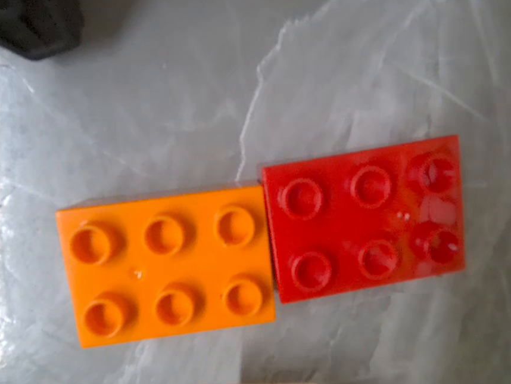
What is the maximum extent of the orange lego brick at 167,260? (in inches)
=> 1.8 in
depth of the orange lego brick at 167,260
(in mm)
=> 94 mm
